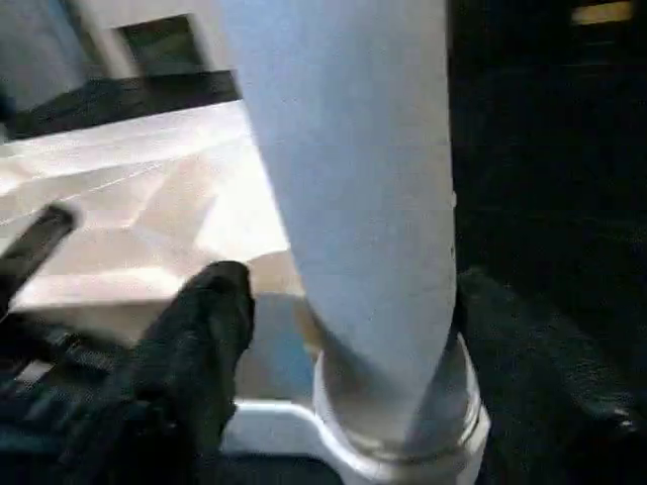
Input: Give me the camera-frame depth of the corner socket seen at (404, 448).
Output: 10.9 cm
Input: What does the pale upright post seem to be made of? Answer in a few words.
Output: Smooth, pale plastic, it seems
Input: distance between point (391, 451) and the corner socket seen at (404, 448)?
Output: 0.4 cm
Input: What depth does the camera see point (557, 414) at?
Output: 6.4 cm
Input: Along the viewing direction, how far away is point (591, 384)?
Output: 6.4 cm
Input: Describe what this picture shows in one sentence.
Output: A thick pale post stands in a round white socket between the dark fingers of a gripper, with a blurry, brightly lit pale surface behind on the left and a dark area on the right.
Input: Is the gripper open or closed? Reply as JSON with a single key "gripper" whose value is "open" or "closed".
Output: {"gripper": "open"}
